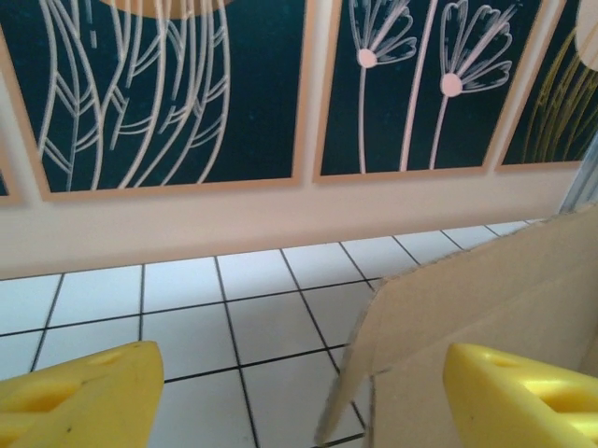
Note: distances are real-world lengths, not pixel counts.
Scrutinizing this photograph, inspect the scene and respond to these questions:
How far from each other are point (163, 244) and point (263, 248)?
0.487 ft

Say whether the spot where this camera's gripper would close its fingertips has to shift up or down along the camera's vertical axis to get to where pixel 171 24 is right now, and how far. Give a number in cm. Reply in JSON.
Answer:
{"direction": "up", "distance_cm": 25.0}

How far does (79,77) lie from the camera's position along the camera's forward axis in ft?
1.28

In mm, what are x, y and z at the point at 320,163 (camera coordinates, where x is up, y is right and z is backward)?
(91, 33, -538)

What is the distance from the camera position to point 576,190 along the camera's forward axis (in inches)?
29.44

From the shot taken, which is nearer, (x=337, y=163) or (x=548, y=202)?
(x=337, y=163)

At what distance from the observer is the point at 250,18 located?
1.353ft

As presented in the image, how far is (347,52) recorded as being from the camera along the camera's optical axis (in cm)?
46.7

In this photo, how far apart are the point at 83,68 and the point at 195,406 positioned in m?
0.36

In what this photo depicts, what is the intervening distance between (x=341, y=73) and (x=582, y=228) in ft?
1.16

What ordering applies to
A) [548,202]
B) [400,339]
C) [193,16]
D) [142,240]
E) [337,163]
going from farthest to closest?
1. [548,202]
2. [337,163]
3. [142,240]
4. [193,16]
5. [400,339]

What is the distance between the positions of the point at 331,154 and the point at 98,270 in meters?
0.36

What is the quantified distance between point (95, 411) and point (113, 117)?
16.78 inches

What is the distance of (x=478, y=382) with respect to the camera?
78 millimetres

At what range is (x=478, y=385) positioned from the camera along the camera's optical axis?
3.07 inches

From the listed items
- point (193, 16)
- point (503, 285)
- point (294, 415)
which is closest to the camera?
point (503, 285)

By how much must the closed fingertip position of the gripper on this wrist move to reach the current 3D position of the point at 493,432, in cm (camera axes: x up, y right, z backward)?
(-0.7, 3.8, 2.1)

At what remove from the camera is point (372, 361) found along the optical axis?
0.14 metres

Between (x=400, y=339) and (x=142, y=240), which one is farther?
(x=142, y=240)

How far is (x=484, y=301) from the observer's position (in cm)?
17.6

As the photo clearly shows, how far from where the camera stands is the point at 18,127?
396mm

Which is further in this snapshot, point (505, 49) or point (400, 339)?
point (505, 49)

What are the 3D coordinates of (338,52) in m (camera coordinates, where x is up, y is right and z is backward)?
(0.219, 0.052, -0.463)

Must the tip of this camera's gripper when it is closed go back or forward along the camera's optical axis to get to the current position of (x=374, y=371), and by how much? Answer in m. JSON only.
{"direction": "forward", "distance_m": 0.053}

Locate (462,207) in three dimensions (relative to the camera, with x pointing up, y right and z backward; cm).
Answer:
(3.4, 30.3, -67.7)

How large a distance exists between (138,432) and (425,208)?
2.063 ft

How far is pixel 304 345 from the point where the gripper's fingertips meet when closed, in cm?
34.1
